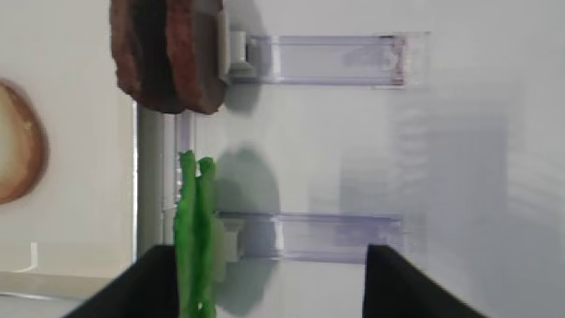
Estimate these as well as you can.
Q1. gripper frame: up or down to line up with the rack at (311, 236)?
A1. down

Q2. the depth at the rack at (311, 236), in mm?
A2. 329 mm

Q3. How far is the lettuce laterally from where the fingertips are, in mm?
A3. left 39 mm

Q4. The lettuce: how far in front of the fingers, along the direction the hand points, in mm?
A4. 104 mm

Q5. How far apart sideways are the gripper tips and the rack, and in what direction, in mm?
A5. right 30 mm

